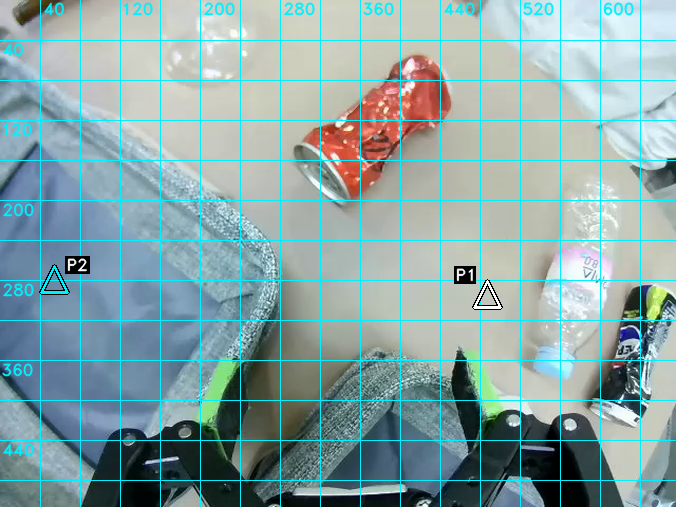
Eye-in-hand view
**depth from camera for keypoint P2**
8.9 inches.

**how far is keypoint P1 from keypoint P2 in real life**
12.9 inches.

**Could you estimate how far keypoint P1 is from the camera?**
11.0 inches.

